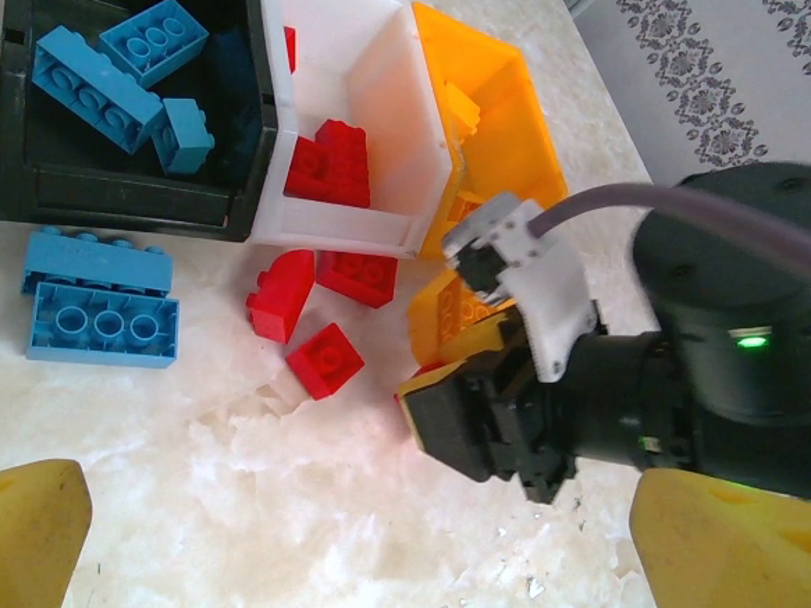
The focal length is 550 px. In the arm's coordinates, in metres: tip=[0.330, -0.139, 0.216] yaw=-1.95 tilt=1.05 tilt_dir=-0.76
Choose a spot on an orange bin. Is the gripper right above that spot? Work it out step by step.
Orange bin: pixel (491, 113)
Where the gripper would land: (114, 541)
Error right in the image: about 0.227 m
Error up in the image: about 0.341 m
Image right, in the arm's axes = (cos(yaw), sin(yaw)) = (cos(-1.95), sin(-1.95)) = (-0.370, -0.929)
Image up, in the arm's axes = (-sin(yaw), cos(yaw)) = (0.929, -0.370)
Move = error right * image right + error up * image up = 0.227 * (-0.370, -0.929) + 0.341 * (0.929, -0.370) = (0.233, -0.337) m
Target = tip + move = (0.330, -0.139) + (0.233, -0.337) = (0.563, -0.476) m
Length of the move = sqrt(0.233^2 + (-0.337)^2) = 0.410 m
Lined up (within 0.02 m)? 0.410 >= 0.02, so no
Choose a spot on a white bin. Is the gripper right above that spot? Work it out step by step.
White bin: pixel (360, 73)
Where the gripper would land: (114, 541)
Error right in the image: about 0.106 m
Error up in the image: about 0.333 m
Image right, in the arm's axes = (cos(yaw), sin(yaw)) = (cos(-1.95), sin(-1.95)) = (-0.370, -0.929)
Image up, in the arm's axes = (-sin(yaw), cos(yaw)) = (0.929, -0.370)
Move = error right * image right + error up * image up = 0.106 * (-0.370, -0.929) + 0.333 * (0.929, -0.370) = (0.270, -0.222) m
Target = tip + move = (0.330, -0.139) + (0.270, -0.222) = (0.600, -0.361) m
Length of the move = sqrt(0.270^2 + (-0.222)^2) = 0.350 m
Lined up (within 0.02 m)? 0.350 >= 0.02, so no
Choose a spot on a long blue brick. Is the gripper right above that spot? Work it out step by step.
Long blue brick: pixel (77, 75)
Where the gripper would land: (114, 541)
Error right in the image: about -0.071 m
Error up in the image: about 0.219 m
Image right, in the arm's axes = (cos(yaw), sin(yaw)) = (cos(-1.95), sin(-1.95)) = (-0.370, -0.929)
Image up, in the arm's axes = (-sin(yaw), cos(yaw)) = (0.929, -0.370)
Move = error right * image right + error up * image up = -0.071 * (-0.370, -0.929) + 0.219 * (0.929, -0.370) = (0.230, -0.015) m
Target = tip + move = (0.330, -0.139) + (0.230, -0.015) = (0.560, -0.154) m
Length of the move = sqrt(0.230^2 + (-0.015)^2) = 0.230 m
Lined up (within 0.02 m)? 0.230 >= 0.02, so no
